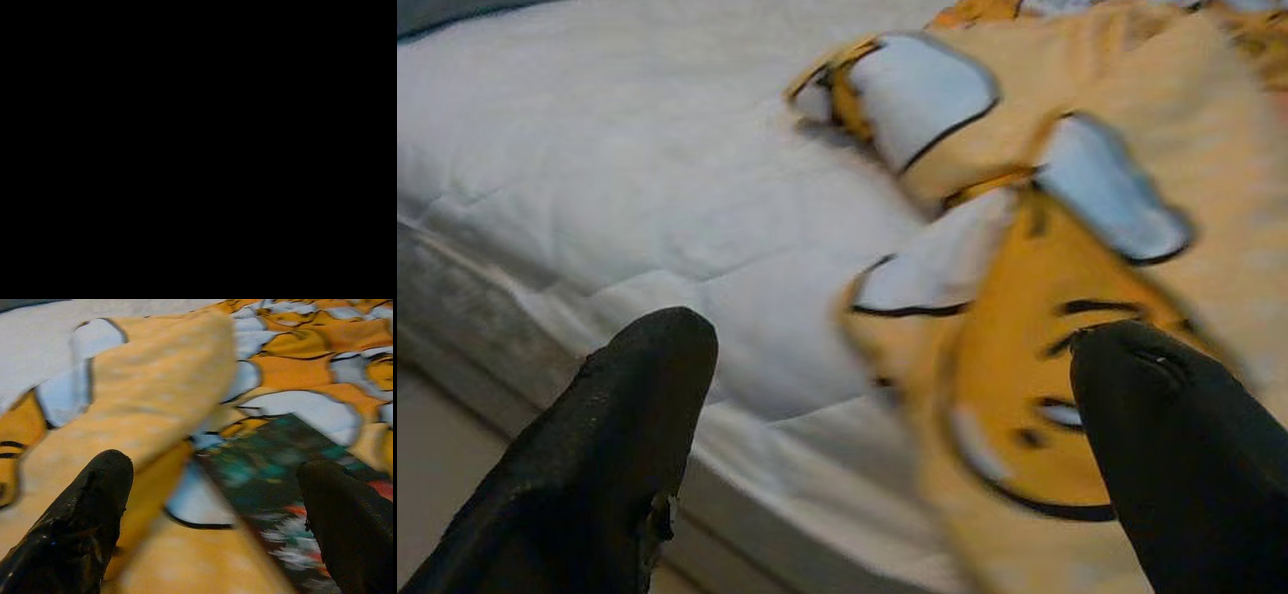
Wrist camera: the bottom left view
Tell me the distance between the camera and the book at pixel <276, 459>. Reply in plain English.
Estimated at 0.243m.
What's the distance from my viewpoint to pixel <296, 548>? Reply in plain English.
It's roughly 0.176m from the lens.
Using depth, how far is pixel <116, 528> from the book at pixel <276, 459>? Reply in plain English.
roughly 0.192m
